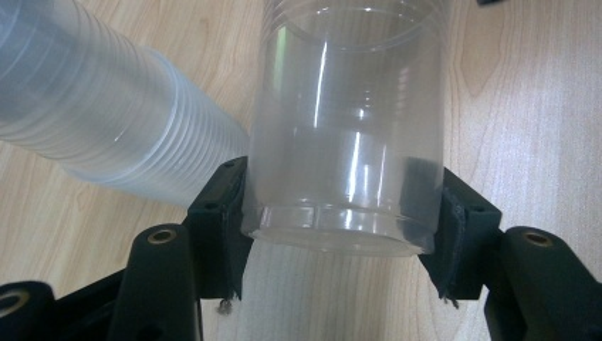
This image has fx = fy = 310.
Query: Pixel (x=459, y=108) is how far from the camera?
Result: About 19.2 cm from the camera.
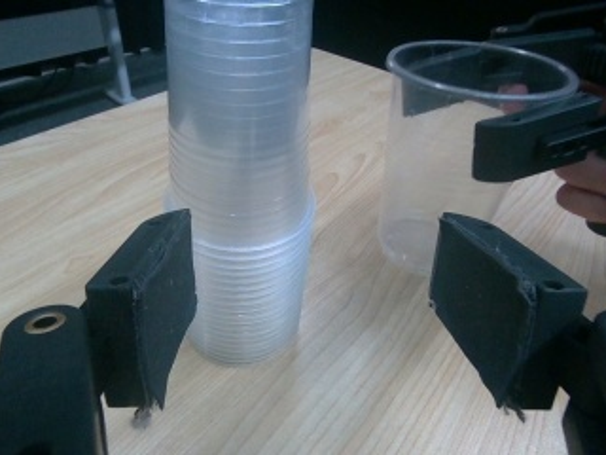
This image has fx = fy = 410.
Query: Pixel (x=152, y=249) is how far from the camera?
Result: About 7.9 cm from the camera.
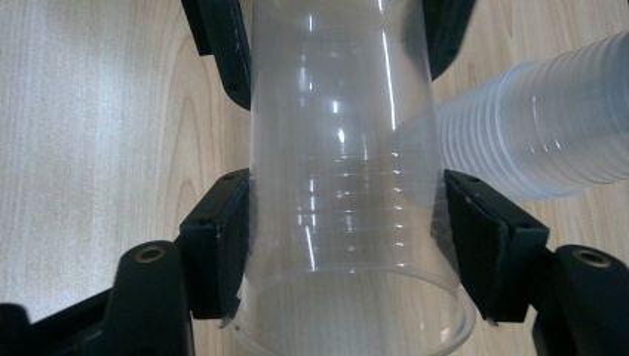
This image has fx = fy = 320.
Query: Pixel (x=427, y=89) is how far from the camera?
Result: About 9.3 cm from the camera.
